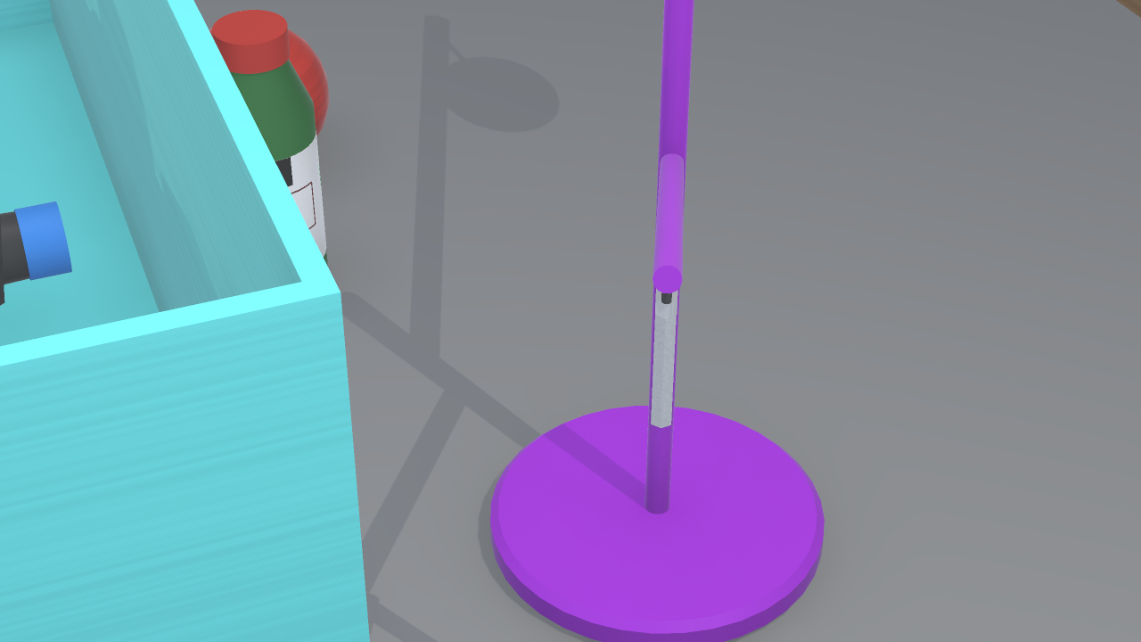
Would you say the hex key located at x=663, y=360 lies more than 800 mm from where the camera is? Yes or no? no
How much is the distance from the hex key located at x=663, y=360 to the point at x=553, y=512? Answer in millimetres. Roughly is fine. The real-world distance between the hex key located at x=663, y=360 and the point at x=553, y=512 is approximately 188 mm.
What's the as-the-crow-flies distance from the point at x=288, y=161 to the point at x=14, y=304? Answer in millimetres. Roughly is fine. The estimated distance from the point at x=14, y=304 to the point at x=288, y=161 is 141 mm.
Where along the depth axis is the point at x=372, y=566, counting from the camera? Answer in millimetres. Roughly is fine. The point at x=372, y=566 lies at roughly 685 mm from the camera.
